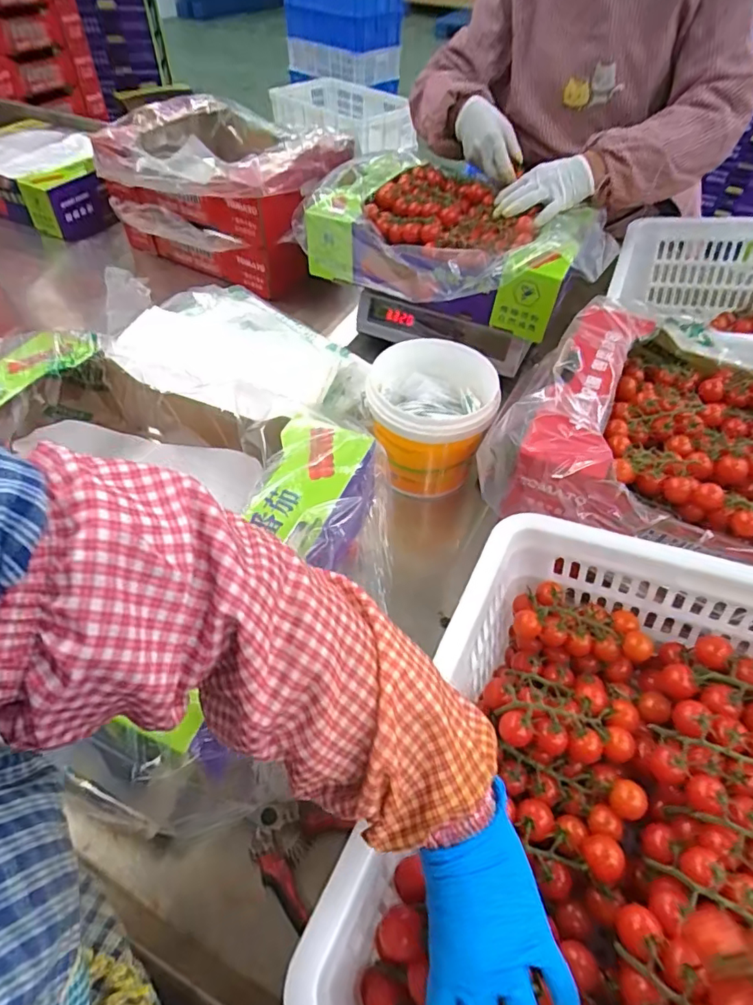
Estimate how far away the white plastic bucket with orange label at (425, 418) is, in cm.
72.0
